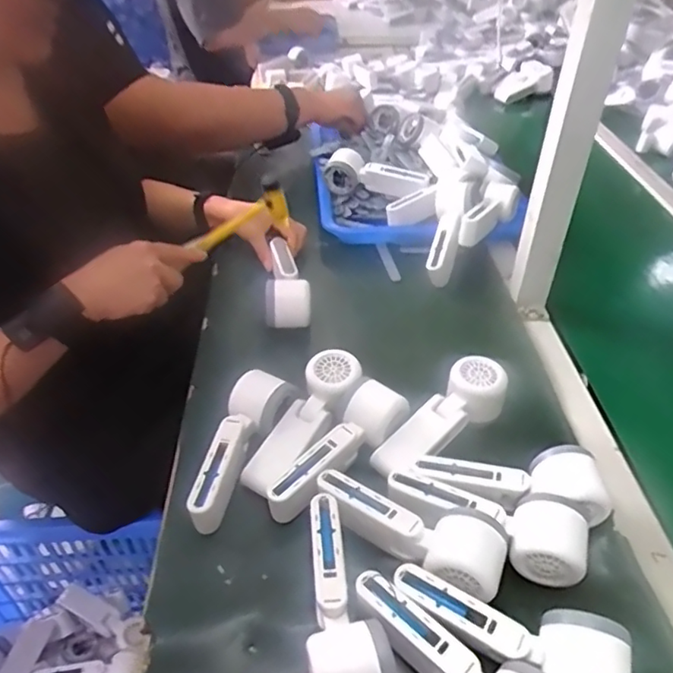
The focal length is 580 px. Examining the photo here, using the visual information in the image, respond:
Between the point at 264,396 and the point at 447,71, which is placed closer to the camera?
the point at 264,396

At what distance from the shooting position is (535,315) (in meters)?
0.748

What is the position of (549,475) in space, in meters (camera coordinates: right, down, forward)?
(0.188, 0.122, 0.511)

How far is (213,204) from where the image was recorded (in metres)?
0.831

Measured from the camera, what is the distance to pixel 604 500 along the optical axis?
1.602 ft

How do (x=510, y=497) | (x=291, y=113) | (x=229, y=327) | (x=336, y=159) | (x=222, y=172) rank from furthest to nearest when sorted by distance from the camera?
(x=222, y=172), (x=291, y=113), (x=336, y=159), (x=229, y=327), (x=510, y=497)

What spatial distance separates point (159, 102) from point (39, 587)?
0.824 metres

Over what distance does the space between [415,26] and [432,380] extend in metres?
1.269

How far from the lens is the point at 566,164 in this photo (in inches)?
25.26

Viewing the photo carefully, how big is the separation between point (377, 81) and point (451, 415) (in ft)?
3.170

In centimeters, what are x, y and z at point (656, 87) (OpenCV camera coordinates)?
(67.7, -52.6, 122.6)

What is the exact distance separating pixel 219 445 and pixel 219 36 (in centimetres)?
134.2

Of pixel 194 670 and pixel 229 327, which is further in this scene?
pixel 229 327

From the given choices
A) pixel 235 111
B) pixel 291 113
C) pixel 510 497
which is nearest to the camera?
pixel 510 497

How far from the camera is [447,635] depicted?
41.0 cm

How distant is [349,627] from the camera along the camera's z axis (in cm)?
41.6

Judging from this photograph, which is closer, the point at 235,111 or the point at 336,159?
the point at 336,159

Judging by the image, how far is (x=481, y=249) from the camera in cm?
81.0

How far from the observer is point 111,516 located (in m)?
0.945

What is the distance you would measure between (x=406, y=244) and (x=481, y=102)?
654 mm

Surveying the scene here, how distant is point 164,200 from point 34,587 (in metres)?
0.680

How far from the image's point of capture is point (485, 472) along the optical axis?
517mm

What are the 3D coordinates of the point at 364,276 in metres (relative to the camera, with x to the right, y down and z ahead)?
(0.041, -0.088, 0.842)
